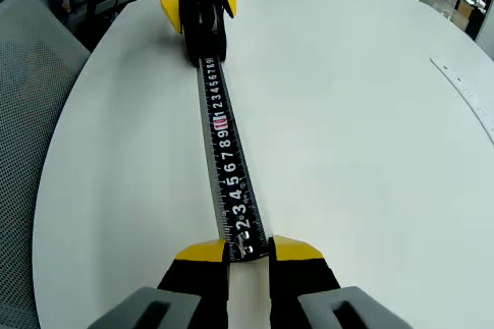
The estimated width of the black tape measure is 0.026 metres.
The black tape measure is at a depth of 0.131 metres.
